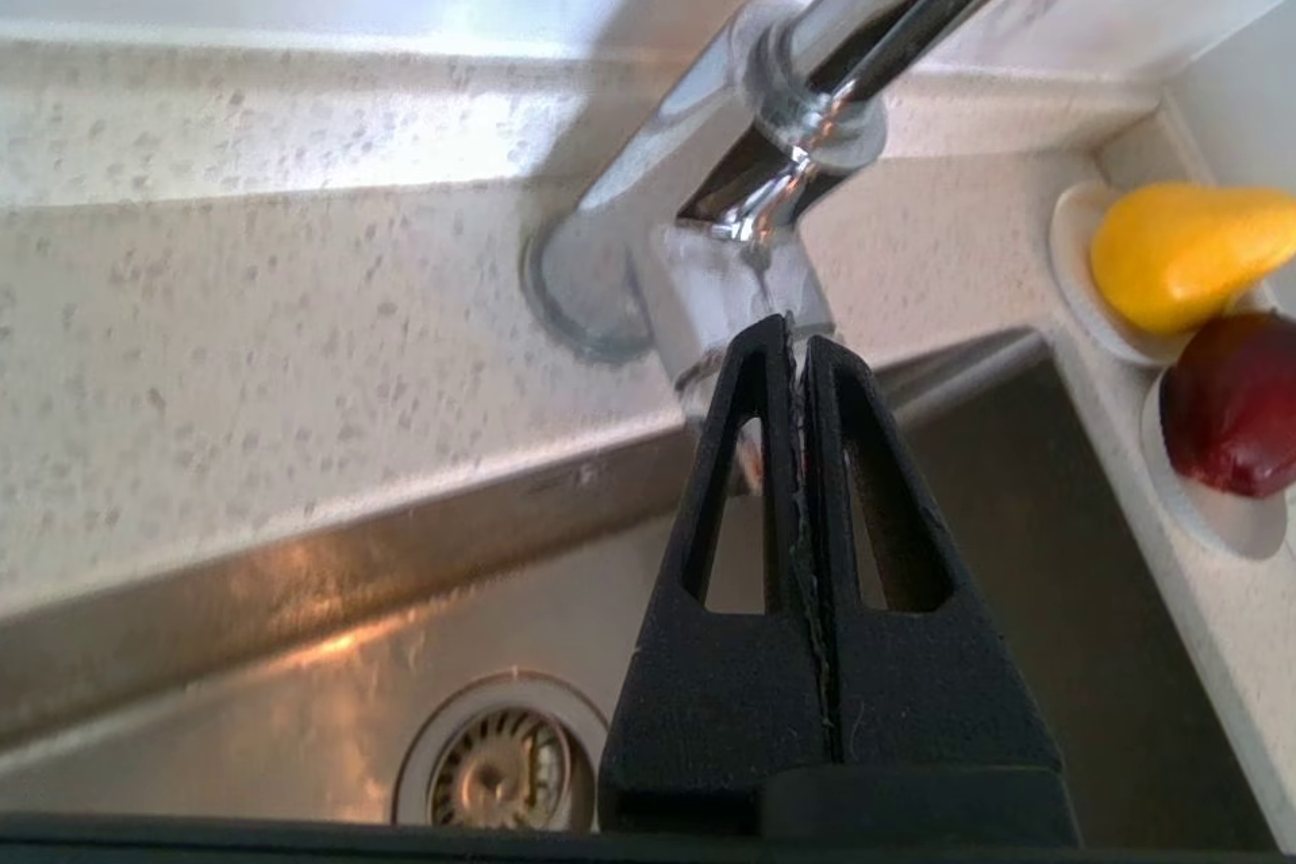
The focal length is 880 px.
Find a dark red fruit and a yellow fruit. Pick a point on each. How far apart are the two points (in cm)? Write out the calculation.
Dark red fruit: at (1257, 392), depth ≈ 39.6 cm
Yellow fruit: at (1191, 240), depth ≈ 41.2 cm
Difference in the image plane ≈ 7.5 cm
Depth difference = 41.2 - 39.6 = 1.6 cm
Total distance = √(difference in the image plane² + depth difference²) = √(7.5² + 1.6²) = 7.7 cm
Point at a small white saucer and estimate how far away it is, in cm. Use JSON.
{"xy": [1238, 523], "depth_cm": 42.4}
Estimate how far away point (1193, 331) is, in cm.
43.5
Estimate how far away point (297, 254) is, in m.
0.236
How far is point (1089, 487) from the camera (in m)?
0.436
